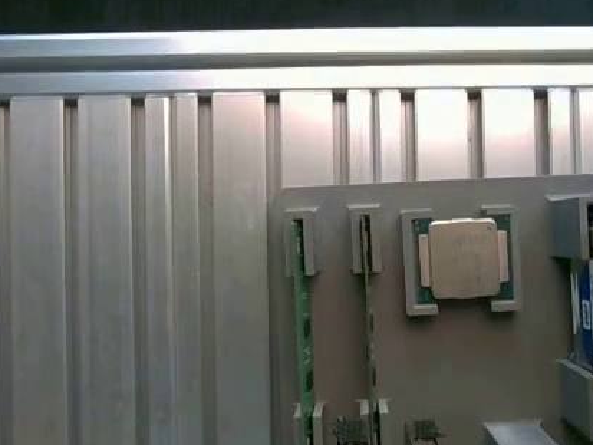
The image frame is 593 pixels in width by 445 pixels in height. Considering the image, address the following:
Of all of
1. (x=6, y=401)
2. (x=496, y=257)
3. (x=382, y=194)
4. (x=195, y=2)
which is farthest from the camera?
(x=195, y=2)

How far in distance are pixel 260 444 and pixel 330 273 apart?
0.11 m

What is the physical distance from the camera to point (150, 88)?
0.34 m

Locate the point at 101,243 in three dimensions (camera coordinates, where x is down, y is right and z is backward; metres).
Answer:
(0.012, -0.113, -0.343)

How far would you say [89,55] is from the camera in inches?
13.65

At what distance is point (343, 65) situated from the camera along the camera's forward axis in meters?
0.34

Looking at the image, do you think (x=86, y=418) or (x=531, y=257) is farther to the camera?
(x=86, y=418)

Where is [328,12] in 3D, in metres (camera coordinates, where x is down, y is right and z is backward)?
(-0.439, 0.067, -1.180)

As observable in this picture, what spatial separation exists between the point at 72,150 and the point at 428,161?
0.21 m

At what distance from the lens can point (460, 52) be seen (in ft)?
1.07

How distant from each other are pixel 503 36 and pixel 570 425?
9.13 inches

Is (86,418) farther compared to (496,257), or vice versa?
(86,418)

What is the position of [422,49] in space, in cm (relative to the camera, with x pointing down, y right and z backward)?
(-10.3, 7.5, -32.9)

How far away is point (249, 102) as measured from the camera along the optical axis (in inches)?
13.31

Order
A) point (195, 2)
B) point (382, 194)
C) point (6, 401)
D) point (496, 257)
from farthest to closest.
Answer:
point (195, 2) > point (6, 401) > point (382, 194) > point (496, 257)

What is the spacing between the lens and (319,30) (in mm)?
336

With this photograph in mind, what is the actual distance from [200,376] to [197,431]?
0.03m

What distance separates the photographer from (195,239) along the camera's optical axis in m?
0.34

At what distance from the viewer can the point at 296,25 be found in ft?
3.88

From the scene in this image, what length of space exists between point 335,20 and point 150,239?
3.139ft

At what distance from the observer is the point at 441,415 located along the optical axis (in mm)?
314

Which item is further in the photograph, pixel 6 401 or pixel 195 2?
pixel 195 2

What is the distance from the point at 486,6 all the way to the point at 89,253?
1.08m
